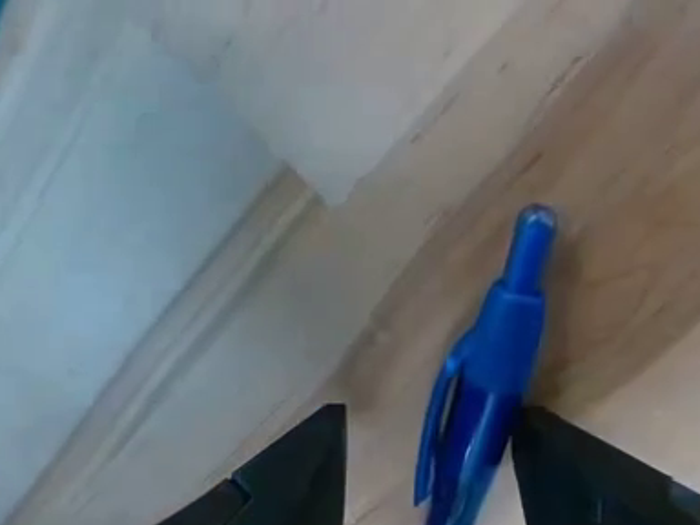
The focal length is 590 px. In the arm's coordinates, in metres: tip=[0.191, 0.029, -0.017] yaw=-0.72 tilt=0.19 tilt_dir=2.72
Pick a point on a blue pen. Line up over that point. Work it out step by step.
Blue pen: at (485, 381)
Going straight down, the gripper lands at: (442, 434)
Offset right in the image ≈ 0.007 m
Offset up in the image ≈ 0.014 m
Image right, in the arm's axes = (cos(yaw), sin(yaw)) = (cos(-0.72), sin(-0.72)) = (0.752, -0.659)
Image up, in the arm's axes = (-sin(yaw), cos(yaw)) = (0.659, 0.752)
Move = offset right × image right + offset up × image up = 0.007 × (0.752, -0.659) + 0.014 × (0.659, 0.752) = (0.014, 0.006) m
Target = tip + move = (0.191, 0.029) + (0.014, 0.006) = (0.205, 0.035) m
Distance to move = √(0.014² + 0.006²) = 0.015 m
Lined up before moving (within 0.02 m)? 0.015 < 0.02, so yes
